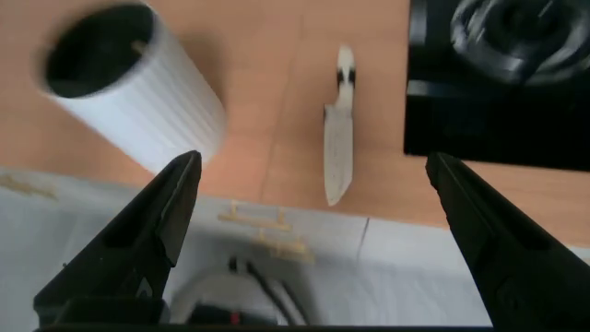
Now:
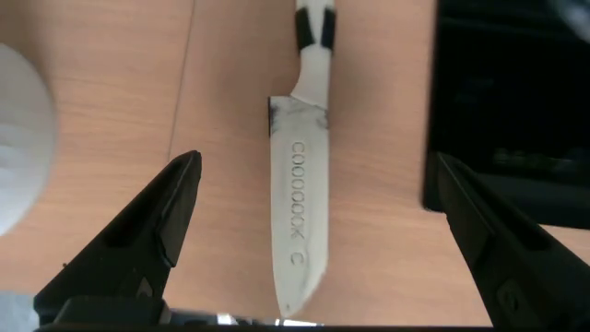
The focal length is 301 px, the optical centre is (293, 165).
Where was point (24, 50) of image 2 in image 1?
[211, 93]
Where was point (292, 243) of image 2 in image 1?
[334, 169]
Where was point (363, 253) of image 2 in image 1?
[373, 179]
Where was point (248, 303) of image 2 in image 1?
[310, 203]
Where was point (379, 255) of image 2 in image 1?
[381, 181]
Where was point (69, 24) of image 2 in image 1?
[230, 82]
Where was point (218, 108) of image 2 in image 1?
[297, 114]
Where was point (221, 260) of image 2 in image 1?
[297, 181]
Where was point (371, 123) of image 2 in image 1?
[376, 117]
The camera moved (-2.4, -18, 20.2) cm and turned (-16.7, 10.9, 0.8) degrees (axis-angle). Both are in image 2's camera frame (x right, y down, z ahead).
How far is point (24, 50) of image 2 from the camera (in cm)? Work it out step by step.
In image 1: (211, 93)
Lens distortion: small
With the camera's turn undone = (211, 93) rotated by (16.7, -10.9, -0.8) degrees = (127, -19)
Shift in x = 127 - 24 = 103 px
Pixels from centre = 127 - 293 = -166 px
Depth = (focal length · move right - pixels from centre · move ahead) / shift = (301 · (-2.4) - (-166) · 20.2) / 103 = (-722.4 - (-3353.2)) / 103 = 2630.8 / 103 = 25.5 cm
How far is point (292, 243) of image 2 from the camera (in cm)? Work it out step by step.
In image 1: (334, 169)
Lens distortion: small
With the camera's turn undone = (334, 169) rotated by (16.7, -10.9, -0.8) degrees = (276, 79)
Shift in y = 79 - 243 = -164 px
Pixels from centre = 79 - 165 = -86 px
Depth = (focal length · move down - pixels from centre · move ahead) / shift = (301 · (-18) - (-86) · 20.2) / (-164) = (-5418 - (-1737.2)) / (-164) = -3680.8 / (-164) = 22.4 cm
